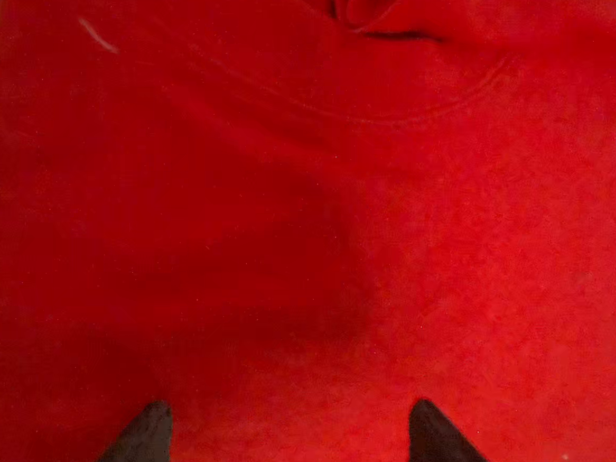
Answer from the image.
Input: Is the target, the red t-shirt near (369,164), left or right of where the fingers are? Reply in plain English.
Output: The red t-shirt is positioned to the gripper's right.
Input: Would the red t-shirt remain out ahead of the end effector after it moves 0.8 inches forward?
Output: Yes
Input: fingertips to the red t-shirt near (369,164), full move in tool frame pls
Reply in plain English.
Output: Move the gripper 1.1 inches to the right, 2.1 inches up and 1.7 inches forward.
